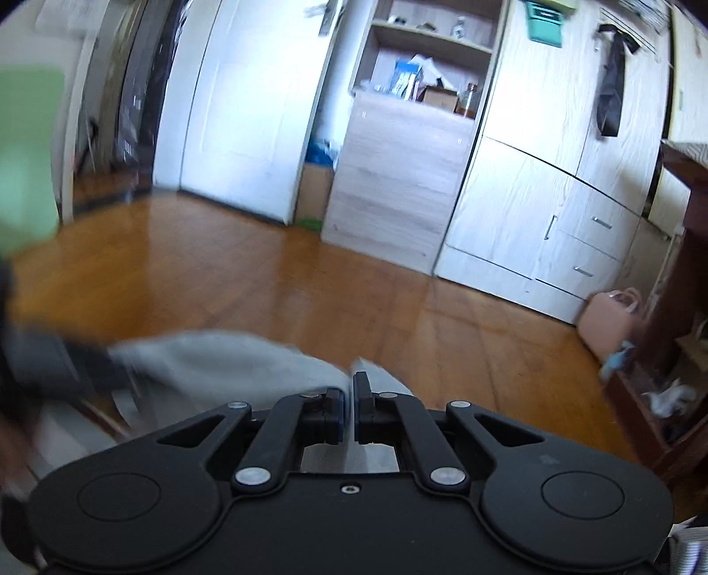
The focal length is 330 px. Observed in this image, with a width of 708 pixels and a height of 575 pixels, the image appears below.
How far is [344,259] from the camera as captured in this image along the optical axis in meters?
1.193

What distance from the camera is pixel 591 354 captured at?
3.394 ft

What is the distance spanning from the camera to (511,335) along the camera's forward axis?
958 millimetres

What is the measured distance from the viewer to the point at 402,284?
1.120 meters

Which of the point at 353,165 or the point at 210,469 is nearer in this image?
the point at 210,469

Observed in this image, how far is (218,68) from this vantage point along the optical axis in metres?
1.250

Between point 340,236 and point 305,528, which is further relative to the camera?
point 340,236

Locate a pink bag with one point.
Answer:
[612, 319]

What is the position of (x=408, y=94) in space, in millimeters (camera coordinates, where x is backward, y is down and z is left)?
(-1164, -896, -266)

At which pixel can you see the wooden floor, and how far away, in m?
[275, 283], 0.854 m

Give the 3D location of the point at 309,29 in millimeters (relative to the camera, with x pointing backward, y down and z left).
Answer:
(-1087, -1249, 157)

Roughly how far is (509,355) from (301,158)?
113.2 centimetres

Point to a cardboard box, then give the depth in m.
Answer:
(317, 186), 1.370 m

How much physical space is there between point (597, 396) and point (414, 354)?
589mm

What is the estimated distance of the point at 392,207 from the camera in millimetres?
1262

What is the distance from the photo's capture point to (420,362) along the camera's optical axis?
68.5 centimetres

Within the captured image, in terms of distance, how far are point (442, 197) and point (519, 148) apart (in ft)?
1.285

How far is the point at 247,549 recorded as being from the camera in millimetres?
39

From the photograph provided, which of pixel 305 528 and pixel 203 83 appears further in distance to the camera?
pixel 203 83

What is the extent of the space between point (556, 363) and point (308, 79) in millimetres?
1457
